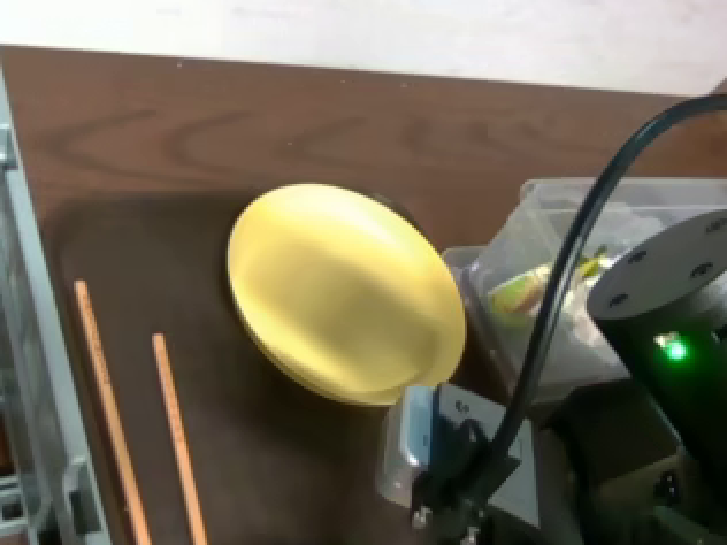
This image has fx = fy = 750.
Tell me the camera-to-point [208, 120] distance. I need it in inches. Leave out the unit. 23.5
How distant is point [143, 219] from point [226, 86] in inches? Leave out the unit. 7.1
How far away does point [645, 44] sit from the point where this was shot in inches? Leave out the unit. 35.4
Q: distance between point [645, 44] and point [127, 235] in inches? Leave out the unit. 26.5
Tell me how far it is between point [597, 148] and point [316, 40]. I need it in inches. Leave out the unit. 13.9
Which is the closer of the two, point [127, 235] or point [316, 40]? point [127, 235]
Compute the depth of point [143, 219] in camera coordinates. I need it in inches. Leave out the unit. 19.7
